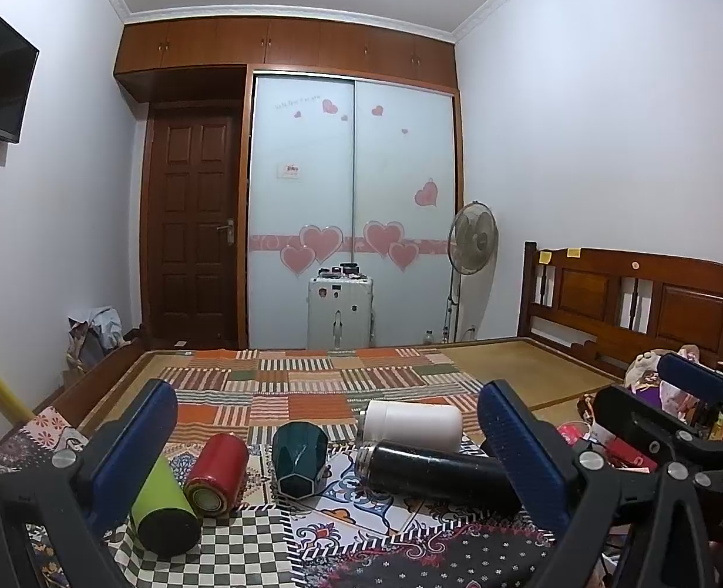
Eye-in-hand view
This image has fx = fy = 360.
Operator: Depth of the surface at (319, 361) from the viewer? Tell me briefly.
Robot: Estimated at 4.8 feet.
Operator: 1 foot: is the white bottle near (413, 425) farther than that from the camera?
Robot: yep
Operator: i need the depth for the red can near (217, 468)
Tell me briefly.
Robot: The camera is 1.1 feet from the red can near (217, 468).
